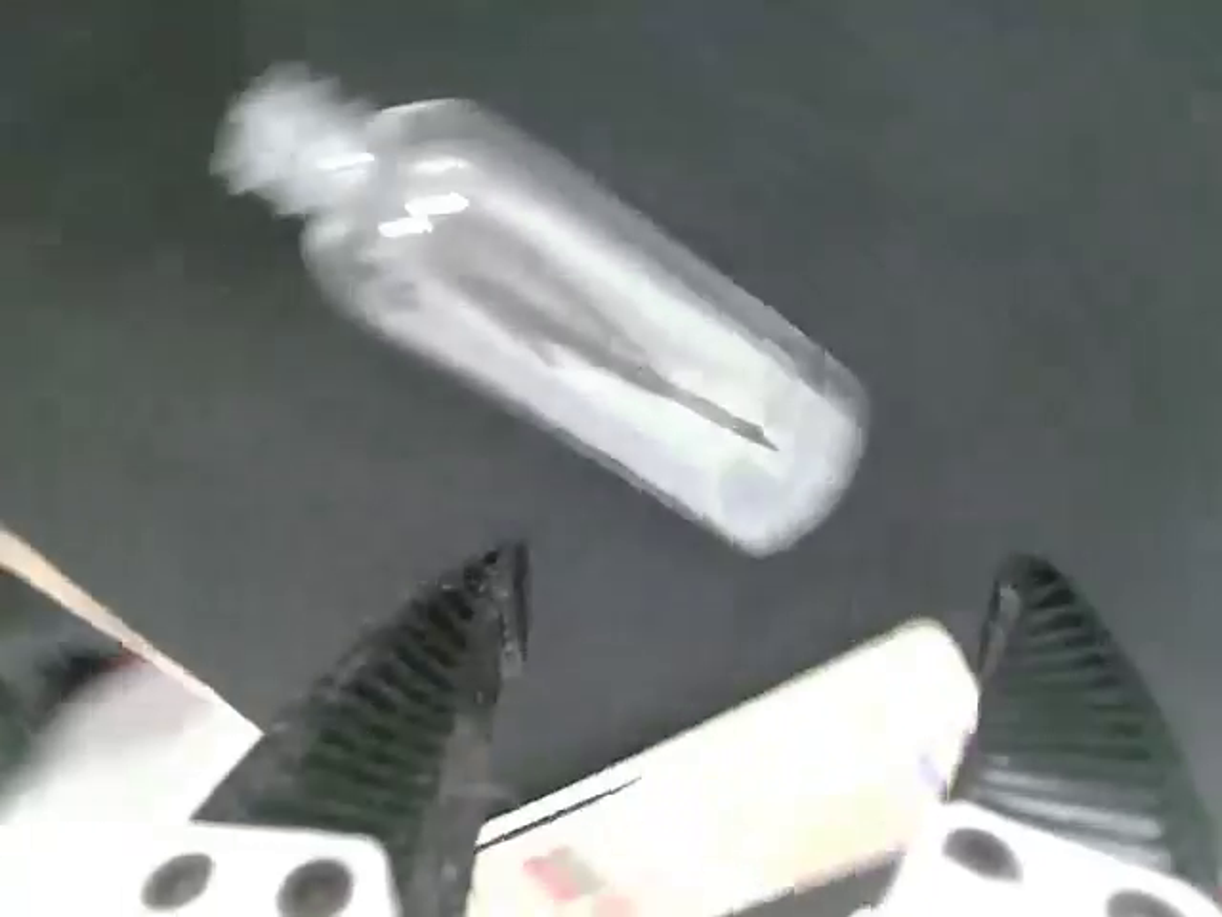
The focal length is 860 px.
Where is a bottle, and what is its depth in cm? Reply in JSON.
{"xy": [455, 237], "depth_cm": 16.3}
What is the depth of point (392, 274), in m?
0.167
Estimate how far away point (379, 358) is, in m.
0.181
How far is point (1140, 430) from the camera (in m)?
0.209
